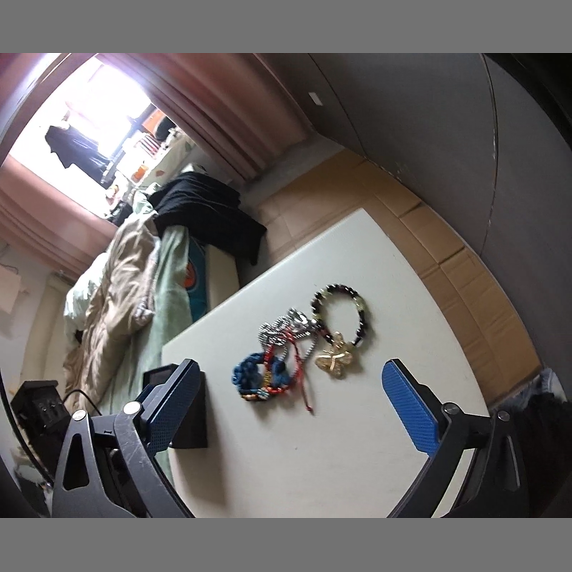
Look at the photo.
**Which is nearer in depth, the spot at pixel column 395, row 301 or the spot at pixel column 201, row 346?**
the spot at pixel column 395, row 301

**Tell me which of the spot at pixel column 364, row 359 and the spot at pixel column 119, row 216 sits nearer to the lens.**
the spot at pixel column 364, row 359

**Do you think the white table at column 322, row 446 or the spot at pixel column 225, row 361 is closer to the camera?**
the white table at column 322, row 446

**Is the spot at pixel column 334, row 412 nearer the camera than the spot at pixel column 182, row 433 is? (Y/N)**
Y

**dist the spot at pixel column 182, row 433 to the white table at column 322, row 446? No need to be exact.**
175 mm

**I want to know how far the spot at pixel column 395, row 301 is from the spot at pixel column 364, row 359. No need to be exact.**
60 mm

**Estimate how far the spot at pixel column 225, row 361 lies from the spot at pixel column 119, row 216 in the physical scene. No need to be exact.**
1886 mm

